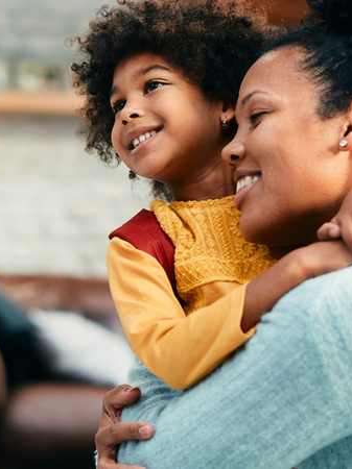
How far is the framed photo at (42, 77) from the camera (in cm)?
443.8
